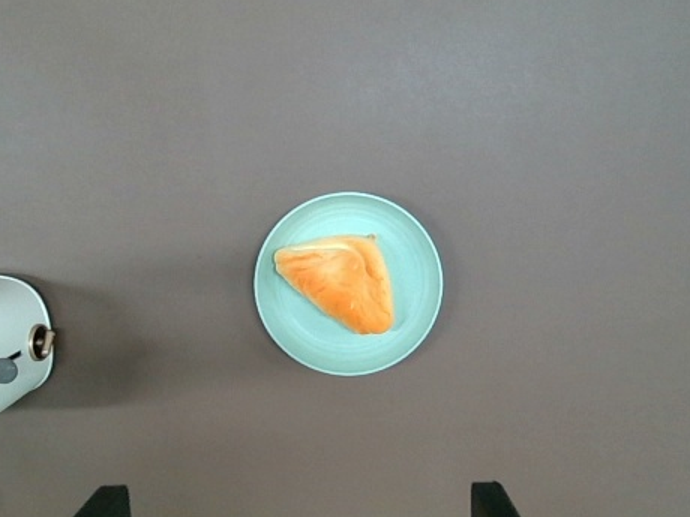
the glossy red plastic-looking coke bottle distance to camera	no glossy red plastic-looking coke bottle in this image
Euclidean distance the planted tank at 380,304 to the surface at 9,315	no planted tank in view
